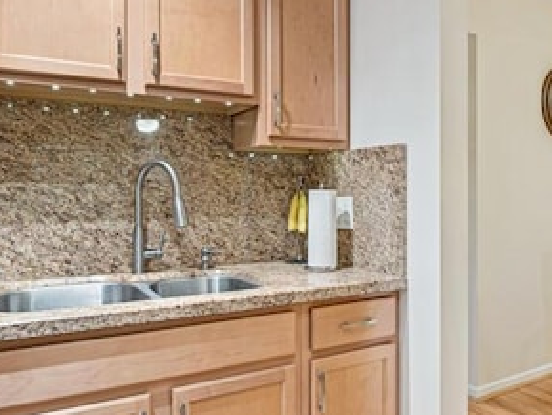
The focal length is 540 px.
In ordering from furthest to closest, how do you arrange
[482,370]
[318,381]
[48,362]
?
[482,370] > [318,381] > [48,362]

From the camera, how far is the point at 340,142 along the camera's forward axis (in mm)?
2237

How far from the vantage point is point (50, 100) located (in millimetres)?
2093

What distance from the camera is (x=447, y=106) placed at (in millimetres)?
1769

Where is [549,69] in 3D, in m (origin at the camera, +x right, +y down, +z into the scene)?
(1.88, -0.94, 3.46)

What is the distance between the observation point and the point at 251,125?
85.3 inches

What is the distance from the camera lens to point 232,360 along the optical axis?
5.63ft

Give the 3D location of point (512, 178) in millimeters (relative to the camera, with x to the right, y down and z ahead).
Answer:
(1530, -185, 3314)

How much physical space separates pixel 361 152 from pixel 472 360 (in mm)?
1803

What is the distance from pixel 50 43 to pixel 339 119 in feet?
3.48

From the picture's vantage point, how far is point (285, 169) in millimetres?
2507

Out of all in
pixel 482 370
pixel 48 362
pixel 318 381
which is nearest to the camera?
pixel 48 362

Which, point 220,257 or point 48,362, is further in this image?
point 220,257

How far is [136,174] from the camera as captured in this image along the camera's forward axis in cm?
222

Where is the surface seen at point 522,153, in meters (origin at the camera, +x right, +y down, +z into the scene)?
(1.62, -0.35, 3.36)

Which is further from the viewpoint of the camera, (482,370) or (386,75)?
(482,370)

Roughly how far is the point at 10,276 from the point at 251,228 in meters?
0.91

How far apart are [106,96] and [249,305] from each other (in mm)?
907

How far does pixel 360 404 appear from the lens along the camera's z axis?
76.1 inches

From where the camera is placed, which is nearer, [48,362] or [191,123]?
[48,362]

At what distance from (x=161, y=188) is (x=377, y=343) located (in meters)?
1.05

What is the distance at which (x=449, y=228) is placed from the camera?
1.80 metres

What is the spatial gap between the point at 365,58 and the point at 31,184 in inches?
52.2
